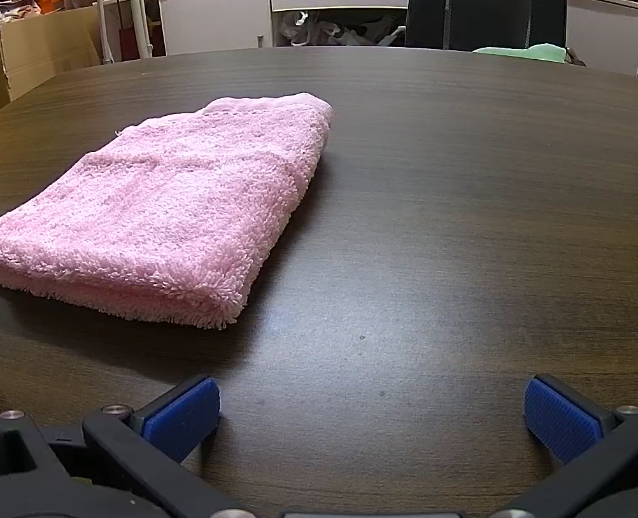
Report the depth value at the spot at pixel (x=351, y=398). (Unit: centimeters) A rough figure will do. 15
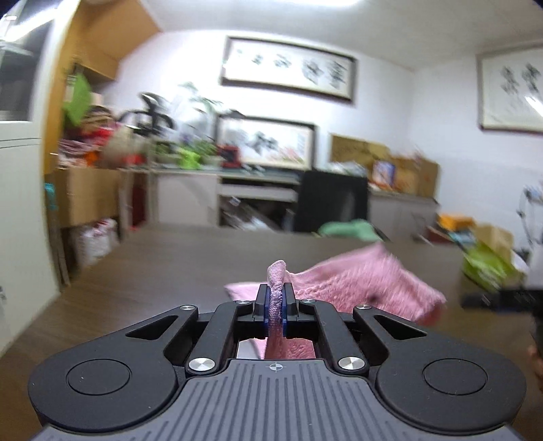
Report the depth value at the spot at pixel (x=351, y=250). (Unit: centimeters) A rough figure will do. 58
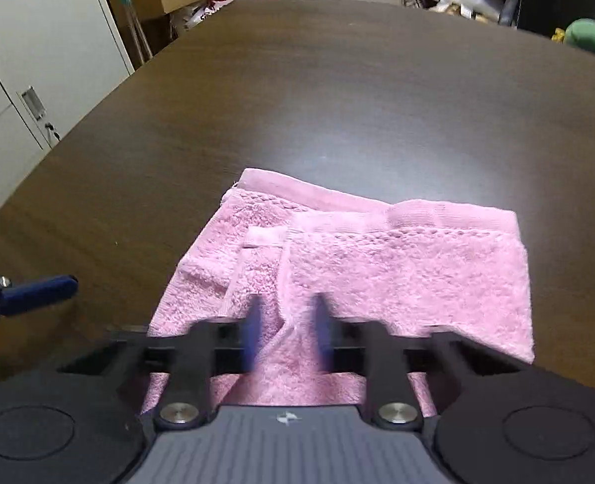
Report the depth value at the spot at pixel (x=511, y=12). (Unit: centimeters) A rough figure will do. 73
